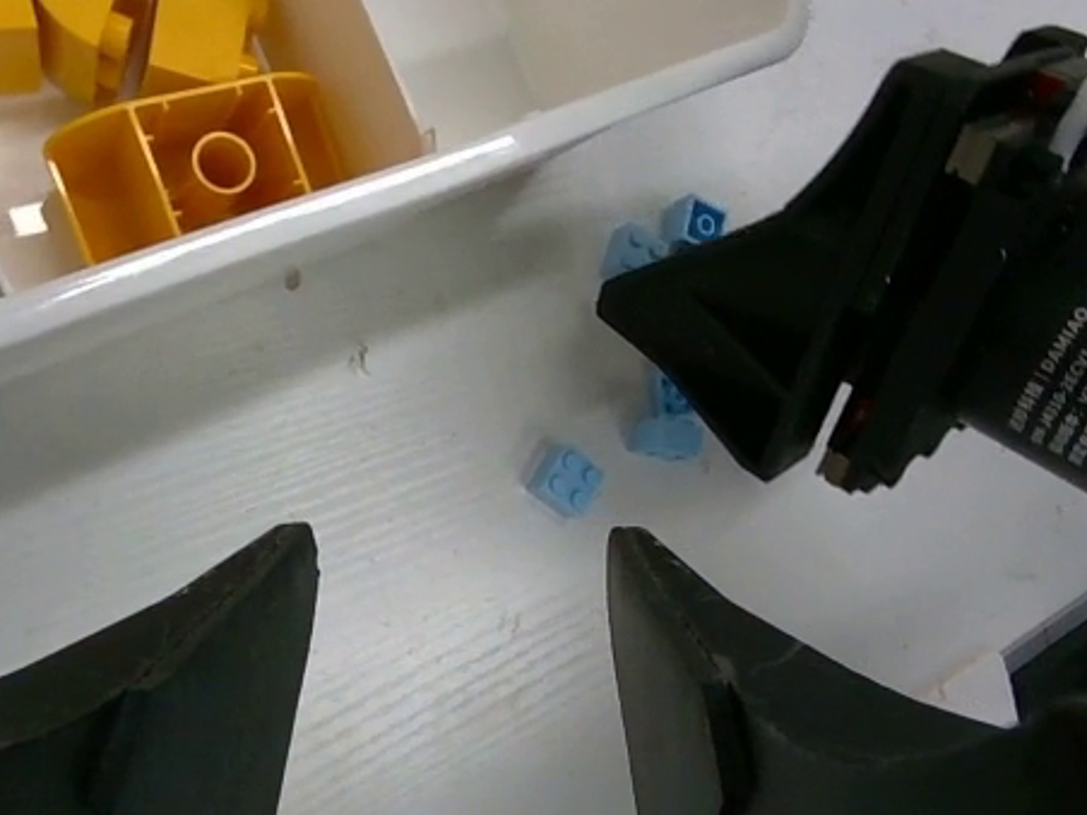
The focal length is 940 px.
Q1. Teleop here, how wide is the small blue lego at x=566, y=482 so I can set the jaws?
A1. 19 mm

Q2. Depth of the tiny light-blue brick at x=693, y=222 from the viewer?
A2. 297 mm

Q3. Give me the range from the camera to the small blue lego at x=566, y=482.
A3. 272 mm

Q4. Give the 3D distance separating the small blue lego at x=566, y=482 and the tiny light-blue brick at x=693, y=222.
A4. 95 mm

